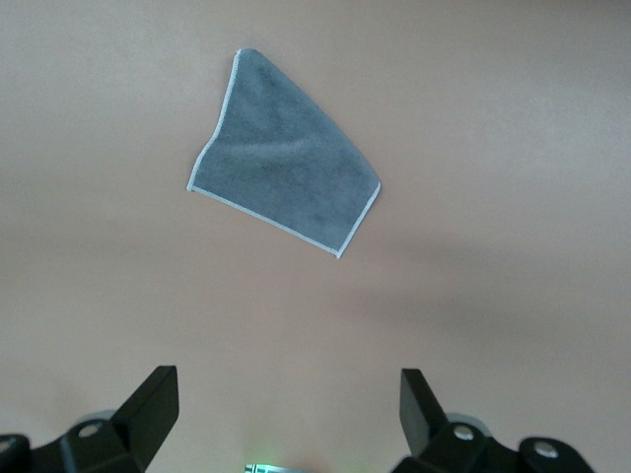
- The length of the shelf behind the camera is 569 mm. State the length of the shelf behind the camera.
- 569 mm
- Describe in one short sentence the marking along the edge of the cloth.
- It has a pale blue stitched border along its edge.
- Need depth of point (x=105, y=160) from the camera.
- 53.1 centimetres.
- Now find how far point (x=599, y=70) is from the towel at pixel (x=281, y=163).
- 44.1 centimetres.
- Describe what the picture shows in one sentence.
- A blue-grey cloth with a lighter edge lies on a plain beige surface, with two black gripper fingers at the bottom of the view.
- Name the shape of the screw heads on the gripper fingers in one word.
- Round
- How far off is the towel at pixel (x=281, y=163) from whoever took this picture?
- 53.0 centimetres.
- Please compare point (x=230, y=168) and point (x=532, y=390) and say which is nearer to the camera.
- Point (x=230, y=168).
